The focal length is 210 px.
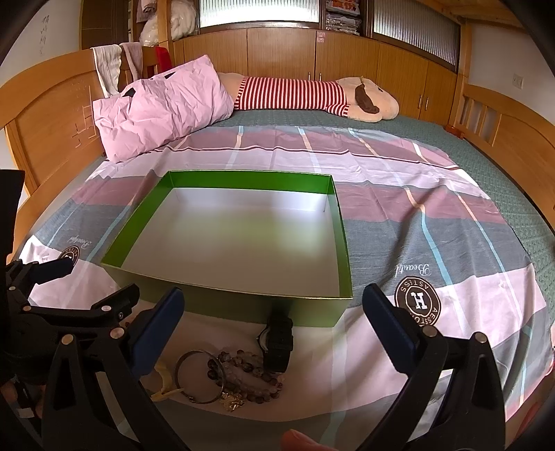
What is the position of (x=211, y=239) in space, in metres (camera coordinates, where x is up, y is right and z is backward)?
(-0.021, -0.095, -0.314)

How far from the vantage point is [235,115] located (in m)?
0.848

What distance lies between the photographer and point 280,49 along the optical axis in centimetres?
88.2

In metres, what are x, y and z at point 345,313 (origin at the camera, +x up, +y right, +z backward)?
(-0.103, 0.084, -0.227)

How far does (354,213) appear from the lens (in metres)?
0.358

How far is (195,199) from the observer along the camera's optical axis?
36.4cm

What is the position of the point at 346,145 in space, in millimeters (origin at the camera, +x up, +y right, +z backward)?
(239, 216, -580)

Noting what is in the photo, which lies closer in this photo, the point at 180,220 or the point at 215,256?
the point at 215,256

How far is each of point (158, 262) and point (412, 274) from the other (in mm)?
375

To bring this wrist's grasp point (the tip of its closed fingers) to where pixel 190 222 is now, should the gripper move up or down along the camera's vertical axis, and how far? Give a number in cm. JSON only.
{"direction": "up", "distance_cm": 4.3}

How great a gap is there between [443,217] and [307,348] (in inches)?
15.26

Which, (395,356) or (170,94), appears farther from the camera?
(170,94)

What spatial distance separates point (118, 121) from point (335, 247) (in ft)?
2.534

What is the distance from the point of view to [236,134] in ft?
2.106

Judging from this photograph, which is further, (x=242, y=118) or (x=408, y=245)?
(x=242, y=118)

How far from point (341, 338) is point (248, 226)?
0.699 ft

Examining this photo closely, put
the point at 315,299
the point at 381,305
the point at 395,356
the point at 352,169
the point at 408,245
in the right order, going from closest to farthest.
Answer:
the point at 395,356
the point at 381,305
the point at 315,299
the point at 408,245
the point at 352,169

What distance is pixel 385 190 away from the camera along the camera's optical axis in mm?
411

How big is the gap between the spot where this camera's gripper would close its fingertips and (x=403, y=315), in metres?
0.078

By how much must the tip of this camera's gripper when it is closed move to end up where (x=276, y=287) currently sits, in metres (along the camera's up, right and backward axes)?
(-0.039, 0.002, -0.127)

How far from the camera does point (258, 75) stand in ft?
3.265

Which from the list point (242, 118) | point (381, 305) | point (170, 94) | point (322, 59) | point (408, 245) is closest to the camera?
point (381, 305)

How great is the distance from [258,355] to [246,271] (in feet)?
0.363

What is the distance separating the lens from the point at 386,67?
88.9cm

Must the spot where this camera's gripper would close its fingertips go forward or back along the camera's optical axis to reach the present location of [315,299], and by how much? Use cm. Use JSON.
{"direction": "forward", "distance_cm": 4.1}

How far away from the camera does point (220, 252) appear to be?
0.974 feet

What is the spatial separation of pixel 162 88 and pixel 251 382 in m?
0.853
